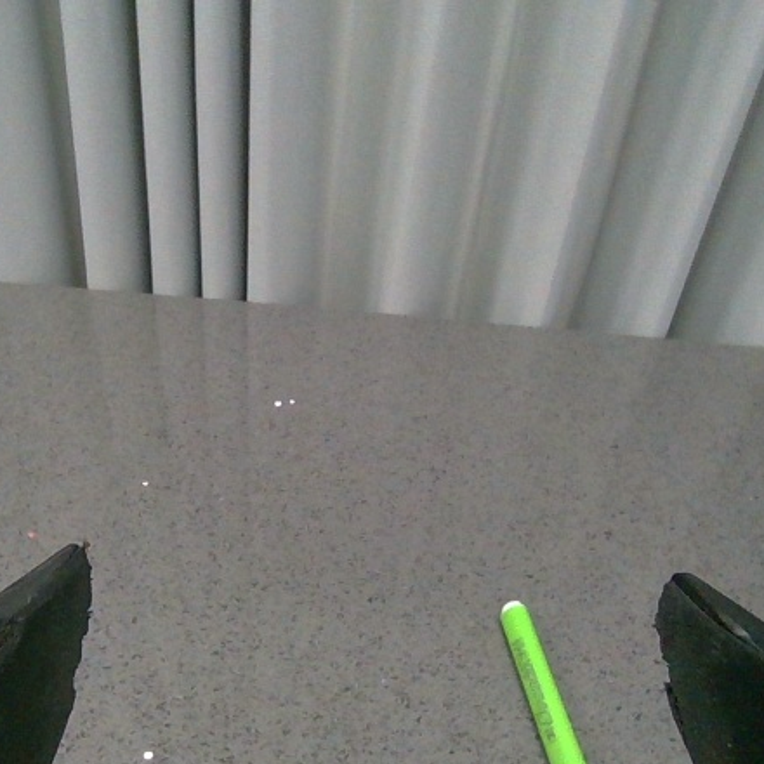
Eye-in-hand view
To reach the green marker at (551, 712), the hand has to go right.
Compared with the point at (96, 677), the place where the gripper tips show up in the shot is higher.
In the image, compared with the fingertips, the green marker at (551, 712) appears lower.
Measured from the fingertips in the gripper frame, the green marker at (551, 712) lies 4.1 inches to the right, 8.0 inches down and 5.2 inches forward.
